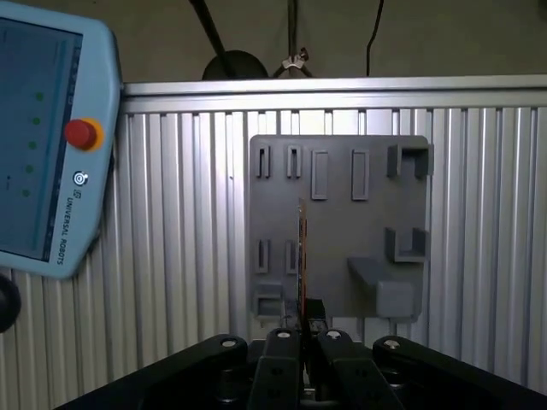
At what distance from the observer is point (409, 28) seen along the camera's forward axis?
3.983ft

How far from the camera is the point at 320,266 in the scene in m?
0.403

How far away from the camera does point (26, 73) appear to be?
0.372 metres

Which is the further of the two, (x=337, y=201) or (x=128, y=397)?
(x=337, y=201)

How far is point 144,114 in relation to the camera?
0.408 m

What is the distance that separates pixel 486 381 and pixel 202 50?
1.366 m

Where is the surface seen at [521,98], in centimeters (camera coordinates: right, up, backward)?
(28.8, 12.8, -38.8)

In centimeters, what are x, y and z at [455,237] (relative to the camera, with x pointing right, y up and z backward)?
(21.6, -3.5, -40.1)

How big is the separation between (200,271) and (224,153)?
148 mm

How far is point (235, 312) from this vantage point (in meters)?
0.418

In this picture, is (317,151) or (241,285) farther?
(241,285)

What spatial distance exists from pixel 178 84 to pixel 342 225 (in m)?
0.257

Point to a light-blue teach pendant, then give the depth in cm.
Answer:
[43, 145], 37.9 cm

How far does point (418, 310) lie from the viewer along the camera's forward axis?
404 mm

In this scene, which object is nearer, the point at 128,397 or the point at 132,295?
the point at 128,397

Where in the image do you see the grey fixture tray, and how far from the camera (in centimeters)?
(338, 222), 39.8 centimeters

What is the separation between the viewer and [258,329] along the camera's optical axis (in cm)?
41.7

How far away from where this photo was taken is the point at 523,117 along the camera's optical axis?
1.275 ft

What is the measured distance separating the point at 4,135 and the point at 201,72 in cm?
97.8
